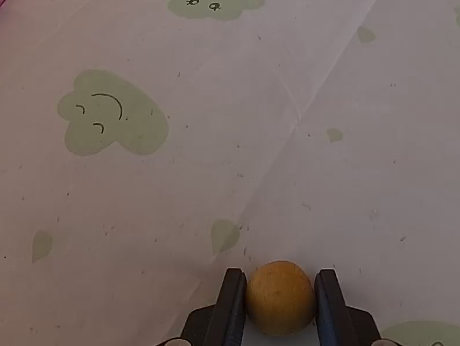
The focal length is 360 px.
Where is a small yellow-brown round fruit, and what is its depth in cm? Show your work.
Pixel: (279, 294)
Opposite edges: (271, 262), (287, 334)
Apparent span = √((287 − 271)² + (334 − 262)²) = 74 px
True span ≈ 2.4 cm
Depth = focal length × true span / apparent span = 360 × 2.4 / 74 = 11.7 cm
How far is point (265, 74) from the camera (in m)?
0.168
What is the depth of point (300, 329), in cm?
11.3
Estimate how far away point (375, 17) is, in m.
0.192
